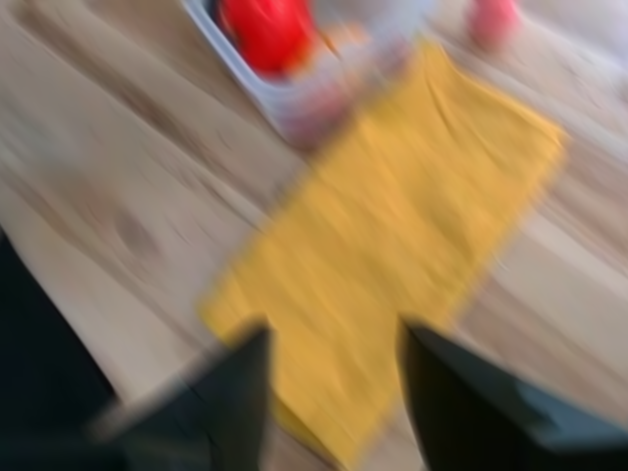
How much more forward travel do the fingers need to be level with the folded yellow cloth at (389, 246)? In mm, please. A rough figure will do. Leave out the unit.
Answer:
168
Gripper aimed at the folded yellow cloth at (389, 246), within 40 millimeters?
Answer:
No
